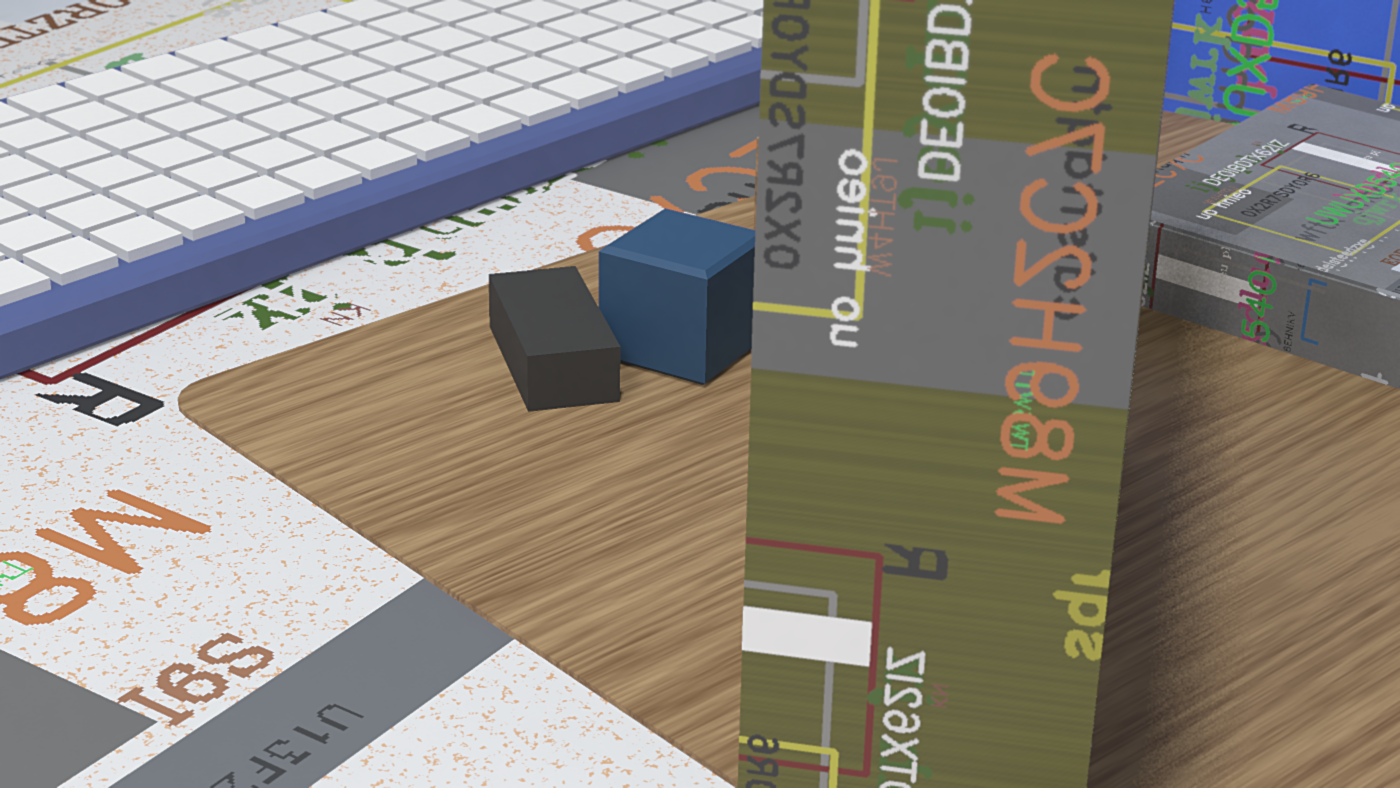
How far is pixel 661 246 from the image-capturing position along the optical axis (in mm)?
573

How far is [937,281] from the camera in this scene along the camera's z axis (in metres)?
0.361

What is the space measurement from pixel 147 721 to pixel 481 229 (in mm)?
233

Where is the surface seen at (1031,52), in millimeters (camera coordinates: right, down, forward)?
(46, -47, 343)

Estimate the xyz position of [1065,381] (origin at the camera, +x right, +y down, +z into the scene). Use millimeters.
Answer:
(54, -2, 364)

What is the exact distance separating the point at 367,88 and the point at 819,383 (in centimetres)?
35.9

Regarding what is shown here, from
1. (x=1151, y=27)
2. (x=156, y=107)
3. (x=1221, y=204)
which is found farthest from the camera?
(x=156, y=107)

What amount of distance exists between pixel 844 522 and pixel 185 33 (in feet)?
1.547

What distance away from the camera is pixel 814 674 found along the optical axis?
0.396 meters

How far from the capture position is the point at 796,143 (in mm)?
356

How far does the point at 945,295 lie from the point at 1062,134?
0.100ft

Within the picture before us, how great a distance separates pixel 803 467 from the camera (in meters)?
0.379

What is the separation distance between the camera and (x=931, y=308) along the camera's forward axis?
1.192 feet

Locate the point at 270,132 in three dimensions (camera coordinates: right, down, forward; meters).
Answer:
(-0.117, -0.071, 0.674)

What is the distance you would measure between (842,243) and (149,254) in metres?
0.287

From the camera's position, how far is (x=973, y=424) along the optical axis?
370 millimetres

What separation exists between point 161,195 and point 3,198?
4.1 cm

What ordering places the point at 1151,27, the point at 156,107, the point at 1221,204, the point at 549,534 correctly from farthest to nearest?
1. the point at 156,107
2. the point at 1221,204
3. the point at 549,534
4. the point at 1151,27

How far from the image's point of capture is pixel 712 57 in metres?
0.737

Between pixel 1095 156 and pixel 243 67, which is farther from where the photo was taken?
pixel 243 67

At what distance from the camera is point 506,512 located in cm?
52.0

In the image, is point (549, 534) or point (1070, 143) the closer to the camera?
point (1070, 143)

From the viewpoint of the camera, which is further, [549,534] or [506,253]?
[506,253]
